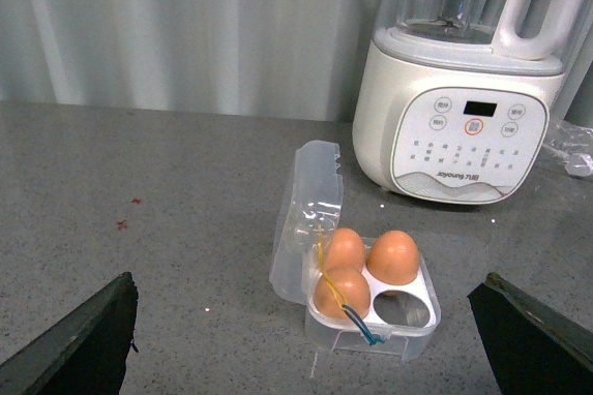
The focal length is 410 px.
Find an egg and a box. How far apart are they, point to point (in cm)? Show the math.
Egg: pixel (393, 262), depth ≈ 32.1 cm
Box: pixel (403, 318), depth ≈ 31.5 cm
Gap in the image plane ≈ 4.3 cm
Depth gap = 32.1 - 31.5 = 0.6 cm
Total distance = √(gap in the image plane² + depth gap²) = √(4.3² + 0.6²) = 4.3 cm
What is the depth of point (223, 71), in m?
0.678
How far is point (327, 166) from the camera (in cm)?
25.7
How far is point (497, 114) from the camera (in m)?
0.408
